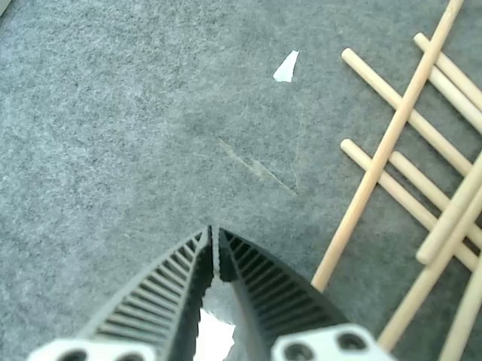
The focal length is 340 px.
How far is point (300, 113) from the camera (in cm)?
14.5
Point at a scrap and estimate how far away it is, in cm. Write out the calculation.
Pixel: (286, 67)
Endpoints: (281, 82), (288, 54)
Size in the image = √((288 - 281)² + (82 - 54)²) = 29 px
Physical size ≈ 1.3 cm
Depth = focal length · physical size / size in the image = 340 · 1.3 / 29 = 15.2 cm
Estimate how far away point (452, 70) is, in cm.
13.7
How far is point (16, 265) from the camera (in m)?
0.149
